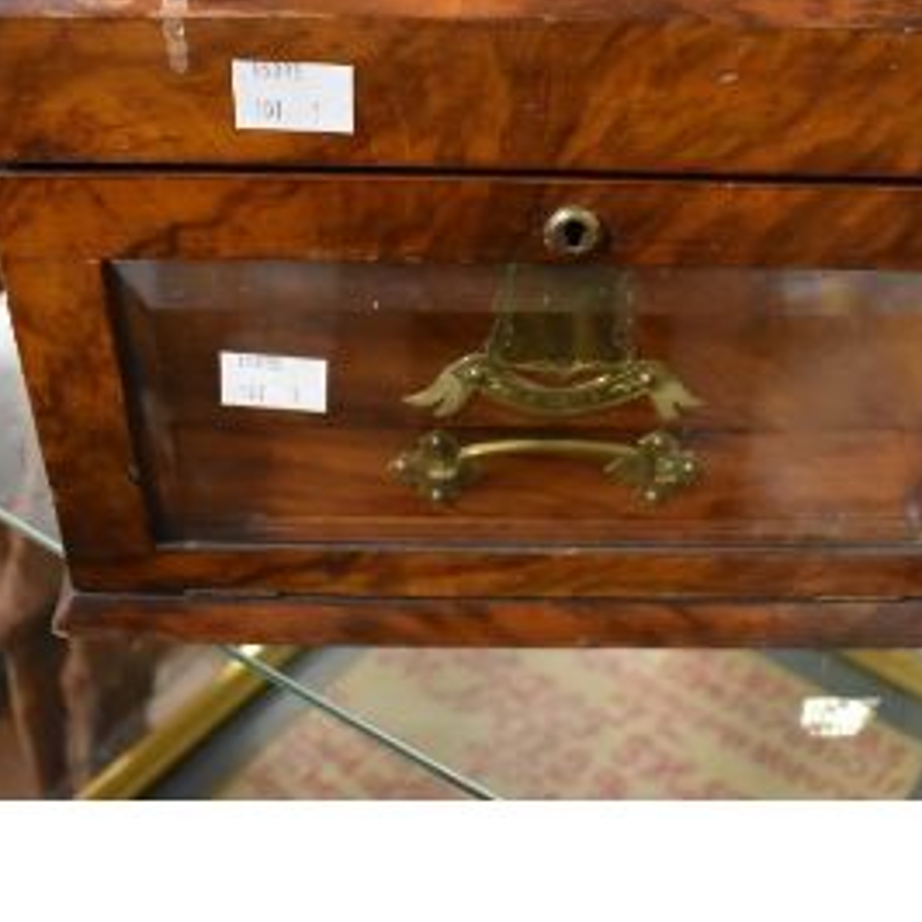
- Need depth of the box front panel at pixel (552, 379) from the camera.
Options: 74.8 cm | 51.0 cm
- 51.0 cm
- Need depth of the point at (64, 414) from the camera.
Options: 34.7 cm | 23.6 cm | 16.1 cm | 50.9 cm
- 50.9 cm
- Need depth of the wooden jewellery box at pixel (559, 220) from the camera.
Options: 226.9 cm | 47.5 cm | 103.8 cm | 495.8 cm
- 47.5 cm
